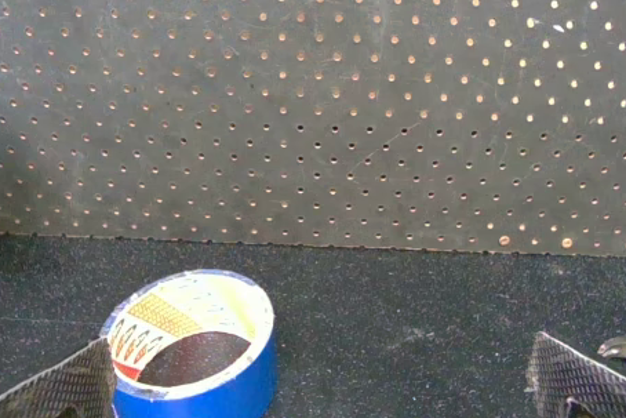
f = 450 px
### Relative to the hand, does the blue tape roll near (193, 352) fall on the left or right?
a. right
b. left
b. left

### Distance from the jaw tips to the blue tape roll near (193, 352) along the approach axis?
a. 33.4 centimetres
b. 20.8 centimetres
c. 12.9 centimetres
c. 12.9 centimetres

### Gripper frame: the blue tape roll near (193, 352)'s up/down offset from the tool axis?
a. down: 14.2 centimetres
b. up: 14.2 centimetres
a. down: 14.2 centimetres

